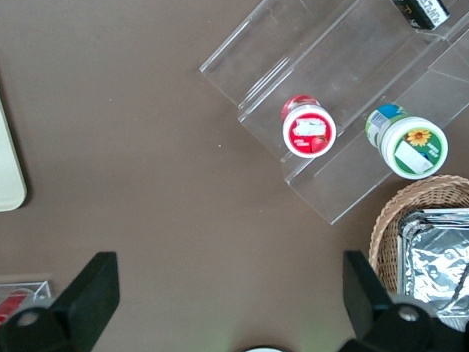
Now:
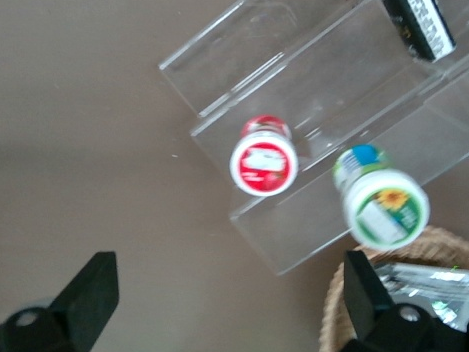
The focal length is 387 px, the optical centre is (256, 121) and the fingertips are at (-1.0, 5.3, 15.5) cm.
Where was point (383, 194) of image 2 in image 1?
[411, 134]
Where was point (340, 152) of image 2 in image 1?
[366, 115]
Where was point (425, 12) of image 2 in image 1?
out of view
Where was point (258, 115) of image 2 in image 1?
[293, 96]
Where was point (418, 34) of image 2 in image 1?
[418, 9]
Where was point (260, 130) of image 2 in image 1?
[301, 105]
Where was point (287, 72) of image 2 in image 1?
[313, 56]
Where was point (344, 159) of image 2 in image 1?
[373, 118]
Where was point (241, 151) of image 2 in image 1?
[290, 123]
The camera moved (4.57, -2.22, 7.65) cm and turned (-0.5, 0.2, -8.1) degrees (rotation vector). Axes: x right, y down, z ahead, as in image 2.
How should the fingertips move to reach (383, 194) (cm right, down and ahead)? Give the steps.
Same point in image 1: (411, 134)
Lens distortion: small
With the camera's turn undone = (411, 134) rotated by (0.5, -0.2, 8.1) degrees = (406, 152)
Disparity in y = 152 - 194 = -42 px
Pixels from centre = 152 - 121 = 31 px
Depth = (focal length * move down - pixels from centre * move ahead) / disparity = (387 * (-2.22) - 31 * 7.65) / (-42) = (-859.14 - 237.15) / (-42) = -1096.29 / (-42) = 26.1 cm
Right of the camera = (x - centre x) * depth / focal length = (383 - 256) * 26.1 / 387 = 8.6 cm
Down from the camera = (y - centre y) * depth / focal length = (194 - 121) * 26.1 / 387 = 4.9 cm
Offset = (right, down, depth) - fingertips = (8.6, 4.9, 26.1) - (-1.0, 5.3, 15.5) = (9.6, -0.4, 10.6) cm
Between the fingers? no
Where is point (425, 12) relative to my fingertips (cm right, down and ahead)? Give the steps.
Same point in image 1: out of view, so can't triangulate
Depth ~ 31.4 cm
Right of the camera = (x - centre x) * depth / focal length = (425 - 256) * 31.4 / 387 = 13.7 cm
Down from the camera = (y - centre y) * depth / focal length = (12 - 121) * 31.4 / 387 = -8.8 cm
Offset = (right, down, depth) - fingertips = (13.7, -8.8, 31.4) - (-1.0, 5.3, 15.5) = (14.7, -14.1, 15.9) cm
Between the fingers? no
